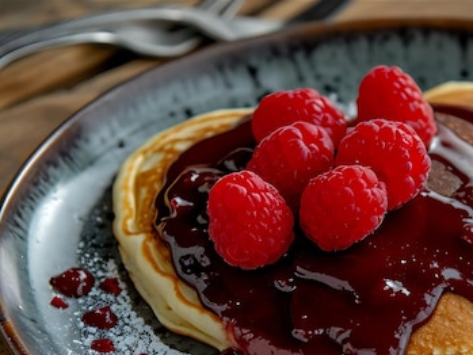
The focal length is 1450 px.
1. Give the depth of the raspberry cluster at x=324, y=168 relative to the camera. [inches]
13.8 inches
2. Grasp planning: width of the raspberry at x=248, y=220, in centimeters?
1.9 centimeters
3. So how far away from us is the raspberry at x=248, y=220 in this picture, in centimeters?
33.3 centimeters
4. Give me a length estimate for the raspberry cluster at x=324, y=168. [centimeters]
6.1 centimeters
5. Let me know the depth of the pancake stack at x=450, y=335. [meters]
0.333 meters
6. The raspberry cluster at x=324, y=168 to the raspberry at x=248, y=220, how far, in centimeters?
2.7 centimeters
